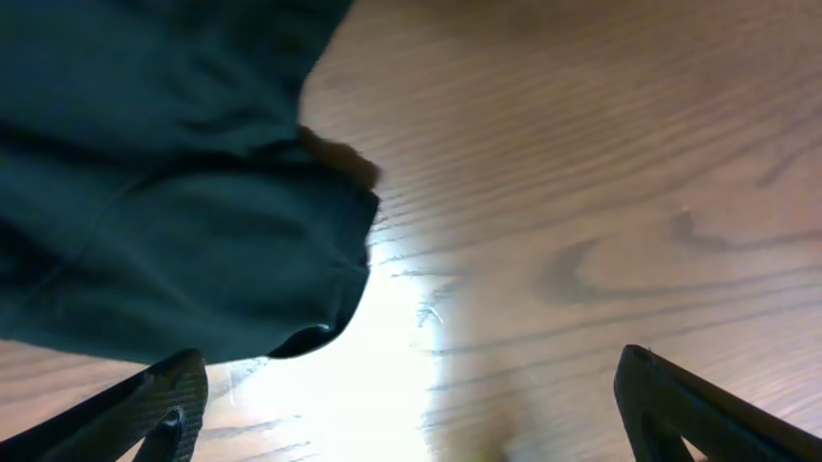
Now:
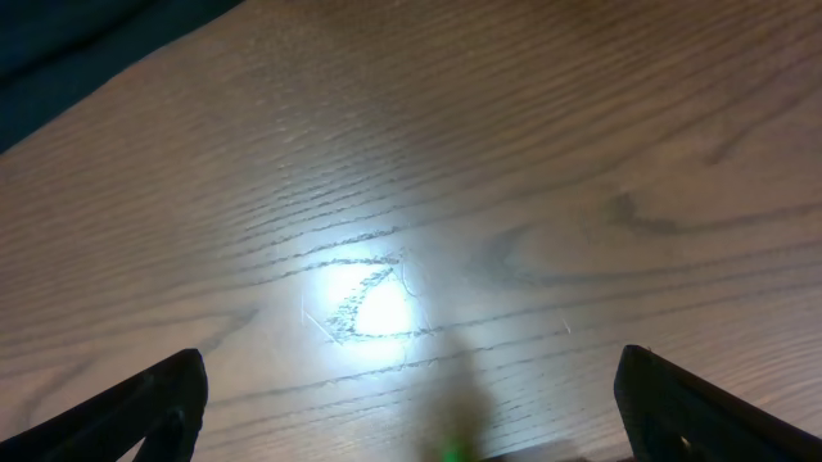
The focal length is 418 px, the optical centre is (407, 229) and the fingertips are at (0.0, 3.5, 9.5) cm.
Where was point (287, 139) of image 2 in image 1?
[378, 143]
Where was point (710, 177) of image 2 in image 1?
[761, 198]
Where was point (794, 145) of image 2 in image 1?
out of view
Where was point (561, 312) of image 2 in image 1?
[615, 326]
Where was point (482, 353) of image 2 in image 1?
[538, 368]
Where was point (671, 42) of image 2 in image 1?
[739, 73]
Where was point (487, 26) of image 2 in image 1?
[582, 47]
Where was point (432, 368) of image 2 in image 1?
[487, 384]
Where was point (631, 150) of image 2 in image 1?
[695, 171]
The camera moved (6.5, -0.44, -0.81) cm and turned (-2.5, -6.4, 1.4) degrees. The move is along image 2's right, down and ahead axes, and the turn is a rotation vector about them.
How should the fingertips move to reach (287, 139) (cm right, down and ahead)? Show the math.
Same point in image 1: (378, 143)
Lens distortion: small
Without the rotation = (378, 143) rotated by (2.5, 6.4, -1.4) degrees = (422, 124)
Parallax in x = 422 - 287 = 135 px
Pixels from centre = 422 - 407 = 15 px
Depth = (focal length * move right - pixels from centre * move ahead) / parallax = (418 * 6.5 - 15 * (-0.81)) / 135 = (2717 - (-12.15)) / 135 = 2729.15 / 135 = 20.2 cm
Right of the camera = (x - centre x) * depth / focal length = (287 - 407) * 20.2 / 418 = -5.8 cm
Down from the camera = (y - centre y) * depth / focal length = (139 - 229) * 20.2 / 418 = -4.3 cm
Offset = (right, down, depth) - fingertips = (-5.8, -4.3, 20.2) - (0.0, 3.5, 9.5) = (-5.8, -7.8, 10.7) cm
Would the fingertips close on that exact spot? no
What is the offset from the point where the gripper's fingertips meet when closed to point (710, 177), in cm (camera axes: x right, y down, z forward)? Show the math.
Same point in image 1: (761, 198)
Lens distortion: small
Without the rotation = (761, 198) rotated by (2.5, 6.4, -1.4) degrees = (851, 165)
Parallax in x = 851 - 710 = 141 px
Pixels from centre = 851 - 407 = 444 px
Depth = (focal length * move right - pixels from centre * move ahead) / parallax = (418 * 6.5 - 444 * (-0.81)) / 141 = (2717 - (-359.64)) / 141 = 3076.64 / 141 = 21.8 cm
Right of the camera ≈ 16.0 cm
Down from the camera ≈ -2.7 cm
Offset = (right, down, depth) - fingertips = (16.0, -2.7, 21.8) - (0.0, 3.5, 9.5) = (16.0, -6.2, 12.3) cm
Would the fingertips close on that exact spot? no
